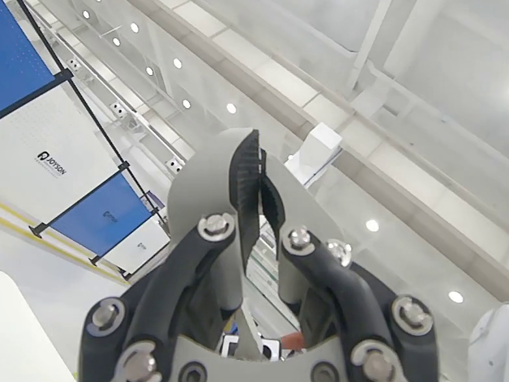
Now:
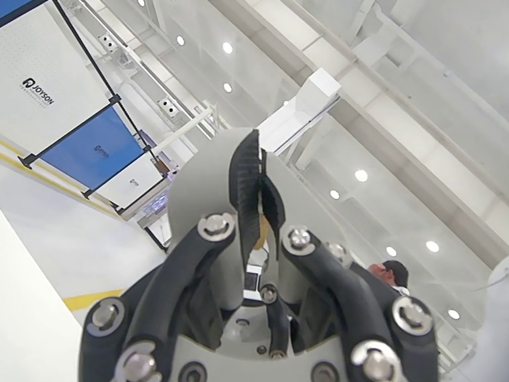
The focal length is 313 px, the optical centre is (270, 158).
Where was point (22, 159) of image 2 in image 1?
[33, 228]
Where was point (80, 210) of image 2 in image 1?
[88, 278]
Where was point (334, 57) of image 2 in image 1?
[333, 111]
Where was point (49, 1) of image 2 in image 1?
[66, 80]
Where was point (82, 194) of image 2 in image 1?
[90, 261]
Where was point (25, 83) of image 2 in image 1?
[39, 156]
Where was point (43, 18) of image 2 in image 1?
[58, 94]
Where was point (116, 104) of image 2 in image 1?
[125, 170]
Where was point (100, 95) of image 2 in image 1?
[109, 161]
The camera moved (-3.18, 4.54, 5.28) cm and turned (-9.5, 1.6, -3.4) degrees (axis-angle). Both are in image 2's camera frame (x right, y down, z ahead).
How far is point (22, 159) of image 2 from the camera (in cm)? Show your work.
Match in image 1: (33, 228)
Lens distortion: too large to triangulate
Estimated depth ≈ 300.6 cm
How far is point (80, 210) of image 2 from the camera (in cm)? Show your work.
Match in image 1: (88, 278)
Lens distortion: small
Corrected for the turn = (88, 278) rotated by (9.5, -1.6, 3.4) degrees = (80, 212)
Shift in y = 212 − 210 = 2 px, too small to triangulate
Estimated depth ≈ 356.9 cm
